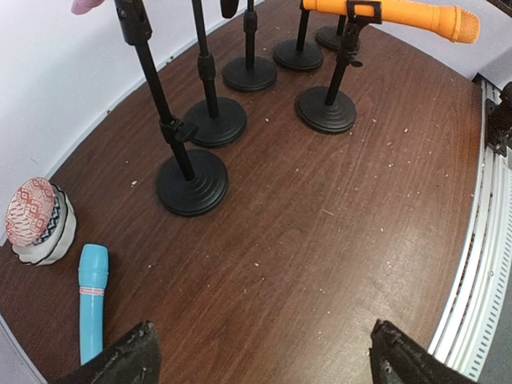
After turning the image 90 degrees counterclockwise, is the orange microphone at (456, 24) below or above the blue microphone at (93, 270)?
a. below
b. above
b
If a text caption were centered exactly between the blue microphone at (93, 270) and the orange microphone at (456, 24), on which side of the caption would the orange microphone at (456, 24) be: left or right?
a. left
b. right
b
A curtain is raised over the photo from its bottom edge. Which of the orange microphone at (456, 24) or the blue microphone at (93, 270) gets covered first?
a. the orange microphone
b. the blue microphone
b
